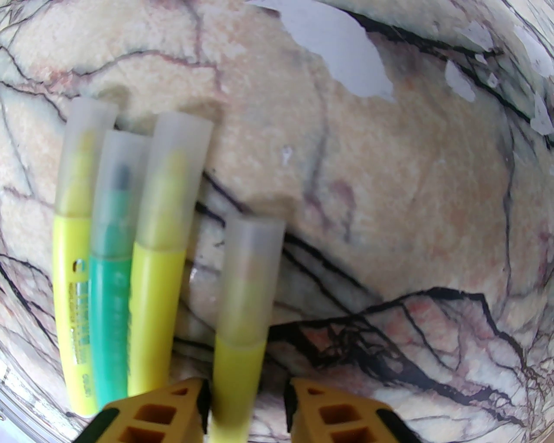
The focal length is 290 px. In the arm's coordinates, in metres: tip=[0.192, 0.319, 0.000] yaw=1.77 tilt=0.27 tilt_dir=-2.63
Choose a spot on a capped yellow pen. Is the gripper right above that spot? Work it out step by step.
Capped yellow pen: pixel (240, 355)
Spot straight below the gripper: (256, 368)
Offset right in the picture: about -0.004 m
Offset up in the picture: about 0.017 m
Picture right, in the arm's axes = (cos(yaw), sin(yaw)) = (cos(1.77), sin(1.77)) = (-0.198, 0.980)
Picture up, in the arm's axes = (-sin(yaw), cos(yaw)) = (-0.980, -0.198)
Move = offset right * picture right + offset up * picture up = -0.004 * (-0.198, 0.980) + 0.017 * (-0.980, -0.198) = (-0.016, -0.007) m
New position = tip + move = (0.192, 0.319) + (-0.016, -0.007) = (0.176, 0.312) m
Length of the move = sqrt((-0.016)^2 + (-0.007)^2) = 0.017 m
Lined up (within 0.02 m)? 0.017 < 0.02, so yes
